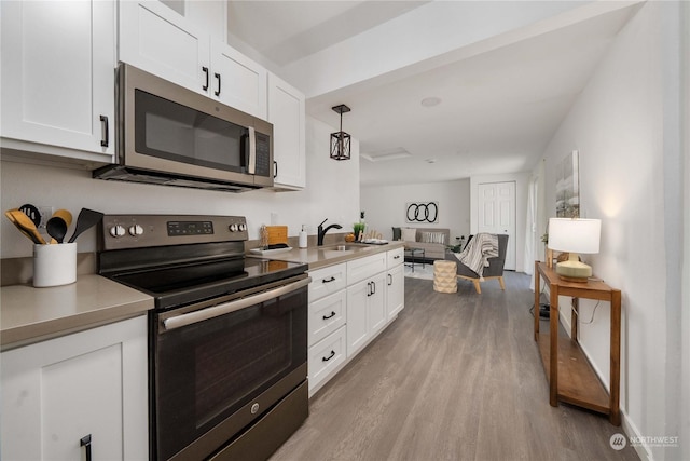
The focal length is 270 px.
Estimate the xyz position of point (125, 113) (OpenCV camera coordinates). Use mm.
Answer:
(-877, -465, 1061)

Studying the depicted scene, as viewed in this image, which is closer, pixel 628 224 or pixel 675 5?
pixel 675 5

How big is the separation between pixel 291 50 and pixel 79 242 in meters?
1.98

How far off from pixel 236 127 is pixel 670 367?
235cm

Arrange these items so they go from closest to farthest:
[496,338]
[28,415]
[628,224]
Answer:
1. [28,415]
2. [628,224]
3. [496,338]

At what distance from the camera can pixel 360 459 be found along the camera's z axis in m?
1.31

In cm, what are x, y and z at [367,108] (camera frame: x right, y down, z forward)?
(23, -127, 277)

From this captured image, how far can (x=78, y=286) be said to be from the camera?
101cm

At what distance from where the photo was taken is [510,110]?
9.27 feet

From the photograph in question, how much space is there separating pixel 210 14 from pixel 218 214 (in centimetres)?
116

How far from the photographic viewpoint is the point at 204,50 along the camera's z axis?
1.39 m

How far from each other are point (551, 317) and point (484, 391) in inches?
26.6

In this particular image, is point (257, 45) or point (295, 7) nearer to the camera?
point (295, 7)

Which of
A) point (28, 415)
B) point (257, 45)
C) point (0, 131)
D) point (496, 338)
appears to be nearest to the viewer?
point (28, 415)

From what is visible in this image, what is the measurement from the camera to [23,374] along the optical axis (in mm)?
656

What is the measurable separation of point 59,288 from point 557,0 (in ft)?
8.60

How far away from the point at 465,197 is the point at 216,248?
24.5 feet

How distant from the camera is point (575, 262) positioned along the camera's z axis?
1858 mm

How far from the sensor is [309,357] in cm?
164

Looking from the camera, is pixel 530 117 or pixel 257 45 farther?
pixel 530 117

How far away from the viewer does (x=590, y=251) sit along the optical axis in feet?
5.66

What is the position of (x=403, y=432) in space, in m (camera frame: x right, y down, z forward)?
(0.33, 1.12, 1.48)

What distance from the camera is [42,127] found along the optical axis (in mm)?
915
